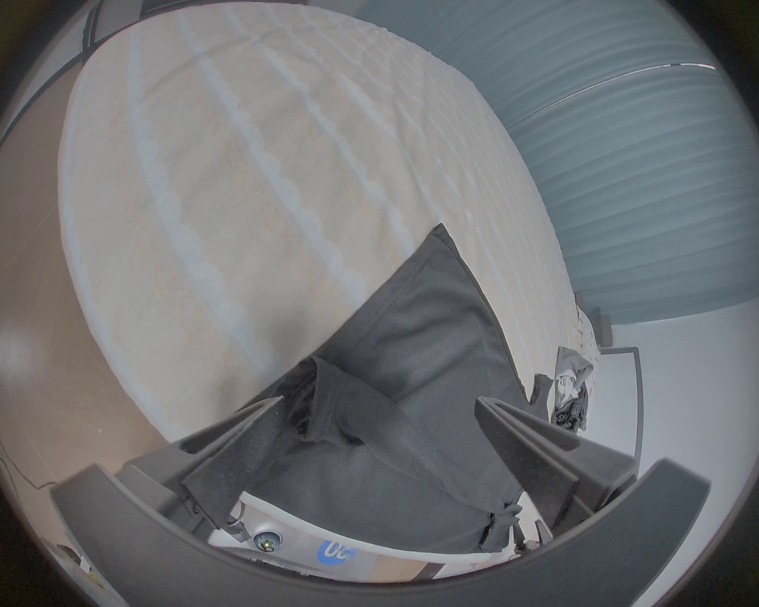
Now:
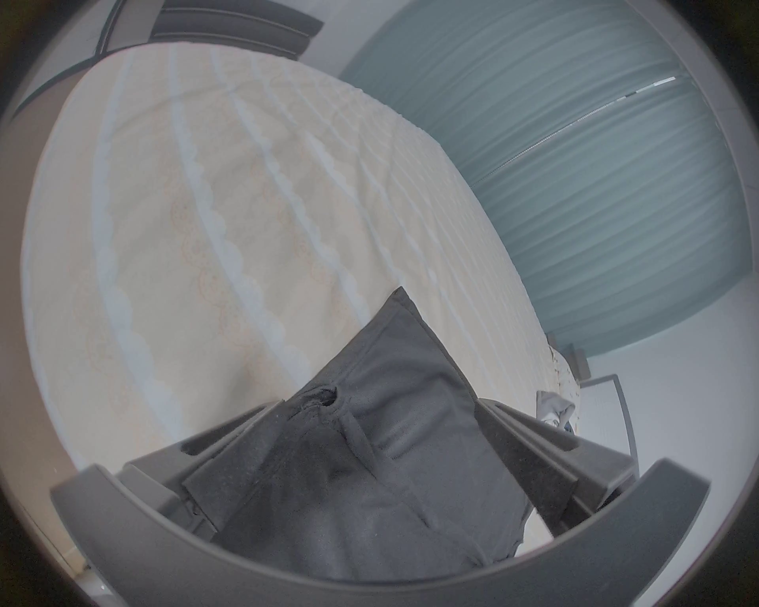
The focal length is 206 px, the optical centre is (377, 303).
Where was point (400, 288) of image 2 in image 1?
[440, 225]
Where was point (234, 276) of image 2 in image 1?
[294, 208]
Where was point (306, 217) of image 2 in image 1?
[352, 155]
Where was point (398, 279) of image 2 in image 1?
[437, 216]
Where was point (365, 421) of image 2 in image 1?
[406, 342]
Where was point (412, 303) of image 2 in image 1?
[450, 239]
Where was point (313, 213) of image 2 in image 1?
[358, 151]
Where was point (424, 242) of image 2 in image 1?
[461, 183]
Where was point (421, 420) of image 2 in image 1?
[455, 346]
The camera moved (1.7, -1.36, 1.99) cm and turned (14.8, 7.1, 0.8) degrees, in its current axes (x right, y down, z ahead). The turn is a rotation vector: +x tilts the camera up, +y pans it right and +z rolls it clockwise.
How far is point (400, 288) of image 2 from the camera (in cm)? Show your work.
Same point in image 1: (440, 225)
Lens distortion: small
Without the rotation = (440, 225) rotated by (-14.8, -7.1, -0.8) degrees = (409, 282)
Disparity in x = 409 - 400 = 9 px, too small to triangulate
Depth by eye ~ 22.3 cm
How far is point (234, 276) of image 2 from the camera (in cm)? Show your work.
Same point in image 1: (294, 208)
Lens distortion: too large to triangulate
Depth by eye ~ 11.9 cm
